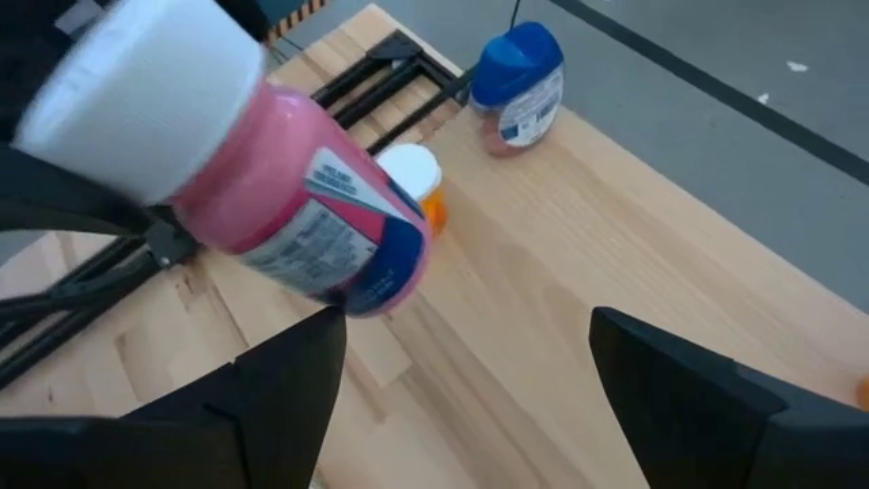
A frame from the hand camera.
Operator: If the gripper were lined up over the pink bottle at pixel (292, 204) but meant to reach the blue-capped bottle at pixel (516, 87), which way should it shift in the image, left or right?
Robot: Right
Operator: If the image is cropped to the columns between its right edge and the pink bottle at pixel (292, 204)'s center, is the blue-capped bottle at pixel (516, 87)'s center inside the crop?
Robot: Yes
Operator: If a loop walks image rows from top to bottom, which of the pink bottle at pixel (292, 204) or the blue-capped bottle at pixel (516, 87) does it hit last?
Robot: The pink bottle
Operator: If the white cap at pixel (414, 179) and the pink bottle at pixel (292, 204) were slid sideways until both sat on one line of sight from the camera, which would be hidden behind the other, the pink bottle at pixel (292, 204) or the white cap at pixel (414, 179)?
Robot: The white cap
